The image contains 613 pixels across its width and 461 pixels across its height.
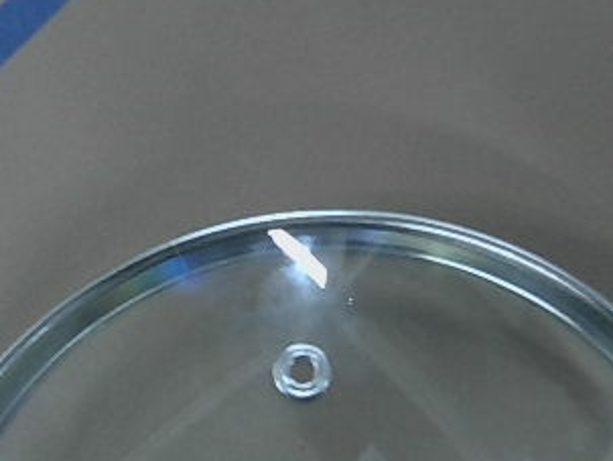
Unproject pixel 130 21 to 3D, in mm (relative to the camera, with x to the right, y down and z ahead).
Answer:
(-40, -48, 212)

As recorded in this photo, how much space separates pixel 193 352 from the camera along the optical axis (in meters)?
0.213

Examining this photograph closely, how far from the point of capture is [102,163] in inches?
8.39

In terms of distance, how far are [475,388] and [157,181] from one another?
3.35 inches

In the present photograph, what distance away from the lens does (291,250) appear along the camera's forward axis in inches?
8.30

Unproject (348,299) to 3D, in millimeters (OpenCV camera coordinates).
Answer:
(9, 15, 212)

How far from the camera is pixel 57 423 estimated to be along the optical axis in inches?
8.41

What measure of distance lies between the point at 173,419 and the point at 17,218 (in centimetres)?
5.8

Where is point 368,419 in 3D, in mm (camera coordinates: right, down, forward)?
(14, 42, 212)

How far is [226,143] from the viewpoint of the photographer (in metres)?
0.213

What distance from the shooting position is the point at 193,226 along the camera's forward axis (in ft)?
0.700

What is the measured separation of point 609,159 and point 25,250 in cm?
13.3

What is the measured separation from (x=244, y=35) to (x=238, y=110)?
17mm

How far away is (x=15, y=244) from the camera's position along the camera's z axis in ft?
0.701

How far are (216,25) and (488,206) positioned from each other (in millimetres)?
74

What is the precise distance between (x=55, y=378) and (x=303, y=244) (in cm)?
6.4

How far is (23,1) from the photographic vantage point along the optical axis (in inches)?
8.38

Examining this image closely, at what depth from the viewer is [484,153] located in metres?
0.212
